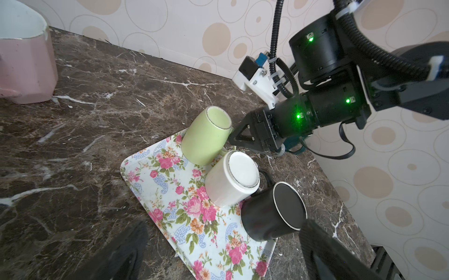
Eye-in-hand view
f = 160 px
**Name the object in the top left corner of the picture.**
a pink cup-like container

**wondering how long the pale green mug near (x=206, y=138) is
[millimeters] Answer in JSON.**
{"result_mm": 122}

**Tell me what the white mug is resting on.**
the floral tray

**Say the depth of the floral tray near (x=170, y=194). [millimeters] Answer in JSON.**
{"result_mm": 280}

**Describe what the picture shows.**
A black robot arm reaches toward green, white and black mugs on a flower-patterned tray, on a dark marbled surface with a pink container at the upper left.

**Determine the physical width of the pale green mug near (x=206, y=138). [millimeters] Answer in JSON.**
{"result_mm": 75}

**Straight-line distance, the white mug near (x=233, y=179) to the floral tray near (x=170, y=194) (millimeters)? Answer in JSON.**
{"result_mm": 116}

